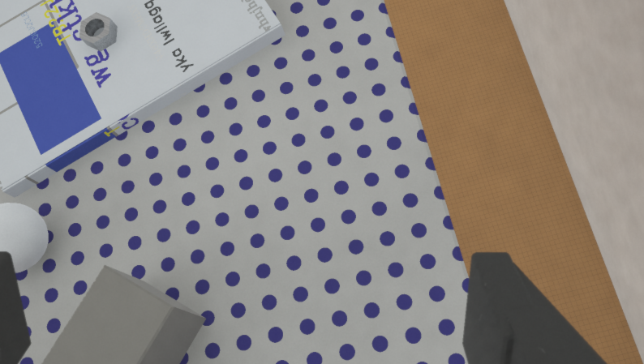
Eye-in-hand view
> Say the depth of the ball at pixel (x=16, y=233).
(A) 9.1 inches
(B) 14.0 inches
B
> Depth to the book at pixel (x=113, y=87), please.
(A) 23.2 inches
(B) 15.8 inches
B
> Distance from camera to the nut at pixel (x=93, y=27): does it exceed 39 inches?
(A) Yes
(B) No
B
> What's the z-distance of the spot at (x=167, y=45) from the camera?
(A) 24.5 inches
(B) 15.9 inches
(C) 37.8 inches
B
> how much farther is the spot at (x=619, y=149) compared to the spot at (x=105, y=5)
(A) 45.0 inches
(B) 4.2 inches
(C) 20.5 inches
(D) 9.3 inches
C
